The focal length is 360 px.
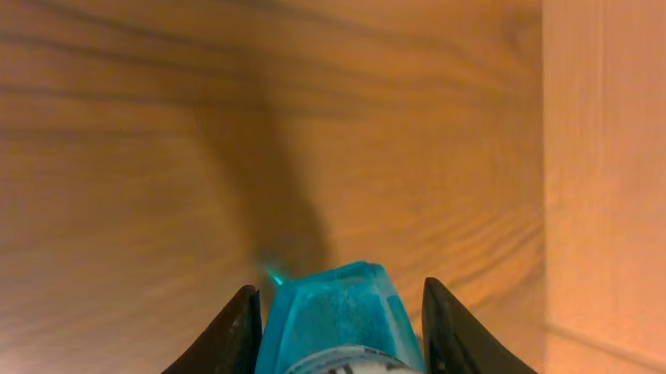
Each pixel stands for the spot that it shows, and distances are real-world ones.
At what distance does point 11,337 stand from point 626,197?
0.444 m

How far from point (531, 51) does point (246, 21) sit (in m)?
0.305

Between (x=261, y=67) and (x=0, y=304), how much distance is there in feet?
0.487

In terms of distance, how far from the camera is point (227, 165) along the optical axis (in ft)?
0.600

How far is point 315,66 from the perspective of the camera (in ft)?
0.689

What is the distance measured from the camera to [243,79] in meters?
0.184

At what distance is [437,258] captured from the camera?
0.963ft

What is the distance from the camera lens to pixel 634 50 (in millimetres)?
296

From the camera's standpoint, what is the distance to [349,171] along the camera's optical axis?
231mm

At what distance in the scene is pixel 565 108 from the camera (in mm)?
346

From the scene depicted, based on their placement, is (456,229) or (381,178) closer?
(381,178)

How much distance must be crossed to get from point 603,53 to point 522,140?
0.321 ft

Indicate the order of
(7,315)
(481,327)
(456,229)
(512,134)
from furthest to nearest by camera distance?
(512,134) → (456,229) → (7,315) → (481,327)

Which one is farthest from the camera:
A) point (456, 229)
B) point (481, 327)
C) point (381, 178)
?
point (456, 229)

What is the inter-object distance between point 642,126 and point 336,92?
0.274 m

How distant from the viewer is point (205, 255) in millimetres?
180

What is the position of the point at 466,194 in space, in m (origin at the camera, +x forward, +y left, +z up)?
(0.311, -0.115, -0.006)

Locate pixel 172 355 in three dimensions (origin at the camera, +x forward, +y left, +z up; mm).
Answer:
(174, 78, -81)

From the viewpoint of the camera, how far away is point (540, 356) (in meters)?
0.428

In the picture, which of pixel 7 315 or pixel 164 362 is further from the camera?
pixel 164 362

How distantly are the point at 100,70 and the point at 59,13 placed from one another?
0.078ft

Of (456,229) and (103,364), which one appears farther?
(456,229)

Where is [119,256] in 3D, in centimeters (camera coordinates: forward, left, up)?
(15.7, 9.3, -3.0)
